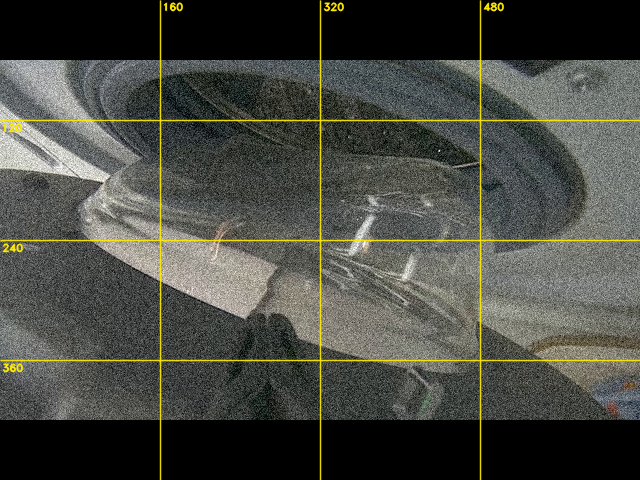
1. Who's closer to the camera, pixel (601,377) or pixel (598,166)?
pixel (598,166)
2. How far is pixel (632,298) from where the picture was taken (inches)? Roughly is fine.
12
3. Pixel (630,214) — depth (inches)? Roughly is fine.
8
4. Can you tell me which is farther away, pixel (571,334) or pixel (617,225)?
pixel (571,334)
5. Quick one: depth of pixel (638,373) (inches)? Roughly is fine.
17
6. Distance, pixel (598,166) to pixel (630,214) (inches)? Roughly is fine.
2
